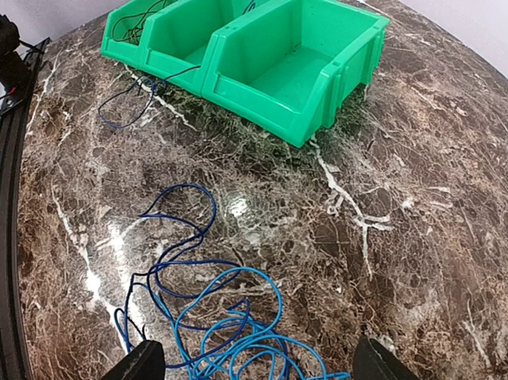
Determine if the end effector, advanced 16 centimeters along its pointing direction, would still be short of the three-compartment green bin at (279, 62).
yep
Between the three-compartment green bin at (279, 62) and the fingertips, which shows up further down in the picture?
the fingertips
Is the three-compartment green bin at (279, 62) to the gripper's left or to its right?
right
